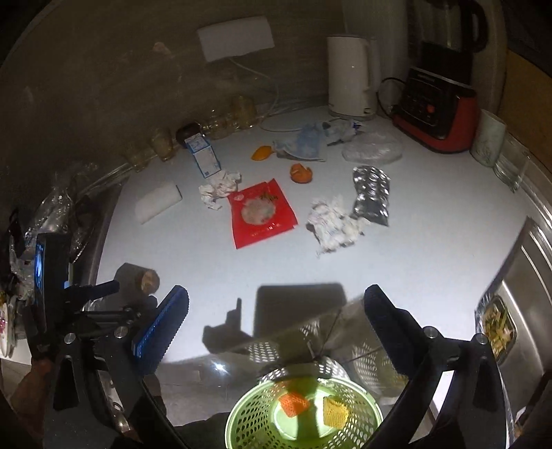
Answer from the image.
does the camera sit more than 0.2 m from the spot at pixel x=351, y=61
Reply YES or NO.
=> YES
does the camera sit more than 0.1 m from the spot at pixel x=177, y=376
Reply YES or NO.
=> YES
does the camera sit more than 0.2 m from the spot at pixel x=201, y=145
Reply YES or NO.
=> YES
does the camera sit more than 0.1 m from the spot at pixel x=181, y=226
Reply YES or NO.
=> YES
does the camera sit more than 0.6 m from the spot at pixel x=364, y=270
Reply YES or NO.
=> NO
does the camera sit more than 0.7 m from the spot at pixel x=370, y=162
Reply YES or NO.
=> NO
